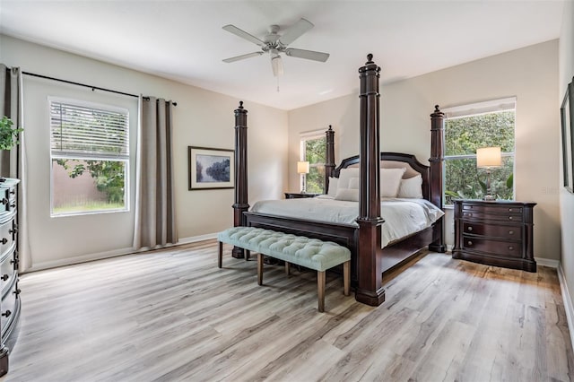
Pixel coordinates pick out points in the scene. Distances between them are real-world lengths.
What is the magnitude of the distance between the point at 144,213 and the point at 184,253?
2.98 feet

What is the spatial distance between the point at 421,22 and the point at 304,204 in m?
2.35

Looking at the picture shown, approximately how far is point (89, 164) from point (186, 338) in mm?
3258

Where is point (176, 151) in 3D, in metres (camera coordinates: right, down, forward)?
(-1.92, -0.69, 4.78)

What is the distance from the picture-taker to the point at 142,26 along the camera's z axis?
302 cm

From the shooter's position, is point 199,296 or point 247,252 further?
point 247,252

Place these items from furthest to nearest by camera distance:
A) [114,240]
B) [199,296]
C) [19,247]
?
1. [114,240]
2. [19,247]
3. [199,296]

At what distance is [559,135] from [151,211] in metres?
5.58

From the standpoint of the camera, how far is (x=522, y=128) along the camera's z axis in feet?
11.8

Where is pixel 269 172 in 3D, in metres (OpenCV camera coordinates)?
(-0.40, -0.42, 6.32)

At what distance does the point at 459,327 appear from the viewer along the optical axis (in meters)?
2.05

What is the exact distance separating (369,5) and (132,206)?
13.6 feet

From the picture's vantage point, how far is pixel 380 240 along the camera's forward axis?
2529mm

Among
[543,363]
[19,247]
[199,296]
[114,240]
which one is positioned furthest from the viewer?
[114,240]

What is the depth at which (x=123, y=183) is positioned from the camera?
4262mm

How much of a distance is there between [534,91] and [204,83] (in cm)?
483

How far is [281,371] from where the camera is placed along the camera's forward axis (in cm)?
160

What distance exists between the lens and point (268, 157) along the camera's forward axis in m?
6.28

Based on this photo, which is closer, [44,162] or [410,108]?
[44,162]

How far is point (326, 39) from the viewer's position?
3311 millimetres

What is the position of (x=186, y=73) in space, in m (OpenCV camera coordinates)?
(-1.59, -1.86, 4.36)

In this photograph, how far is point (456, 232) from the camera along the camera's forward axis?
377 cm

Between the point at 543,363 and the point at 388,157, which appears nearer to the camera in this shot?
the point at 543,363
